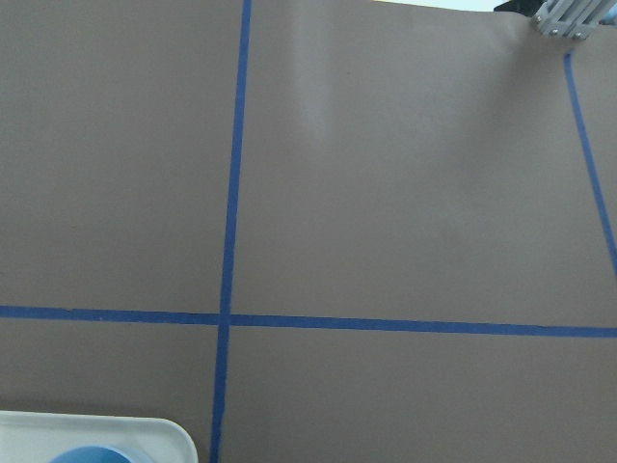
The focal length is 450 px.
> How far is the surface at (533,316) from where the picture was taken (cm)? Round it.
Estimated at 43 cm.
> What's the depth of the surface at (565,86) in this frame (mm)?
About 540 mm.
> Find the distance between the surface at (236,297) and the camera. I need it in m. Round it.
I'd say 0.41 m.
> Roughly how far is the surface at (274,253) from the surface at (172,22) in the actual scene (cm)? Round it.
That's roughly 29 cm.
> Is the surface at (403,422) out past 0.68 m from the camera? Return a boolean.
false
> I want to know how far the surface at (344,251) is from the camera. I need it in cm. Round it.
Somewhere near 43 cm.
